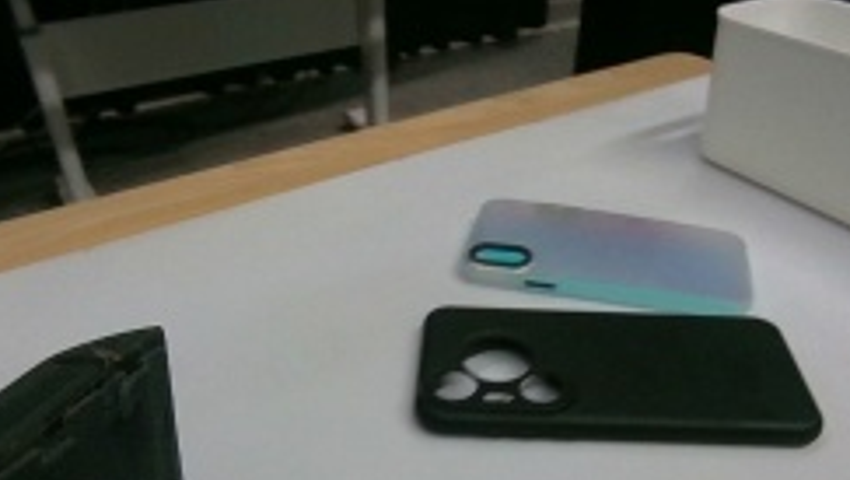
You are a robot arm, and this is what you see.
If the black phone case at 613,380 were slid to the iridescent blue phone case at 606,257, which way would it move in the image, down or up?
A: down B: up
B
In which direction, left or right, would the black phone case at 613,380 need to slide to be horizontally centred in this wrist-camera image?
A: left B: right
A
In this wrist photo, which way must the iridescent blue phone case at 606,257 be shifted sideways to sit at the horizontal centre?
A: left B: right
A
